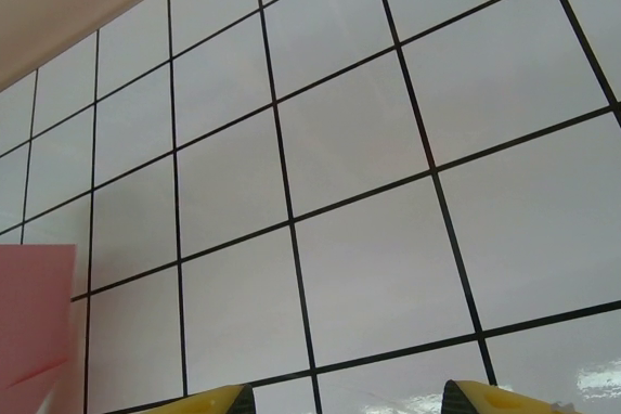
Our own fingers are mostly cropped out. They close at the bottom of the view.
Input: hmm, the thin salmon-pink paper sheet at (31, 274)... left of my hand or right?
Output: Left.
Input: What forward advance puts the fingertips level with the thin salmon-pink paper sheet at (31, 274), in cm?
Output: 19.5 cm.
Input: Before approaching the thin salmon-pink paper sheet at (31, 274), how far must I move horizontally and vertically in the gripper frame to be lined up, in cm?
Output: Left: 22.3 cm, down: 8.1 cm.
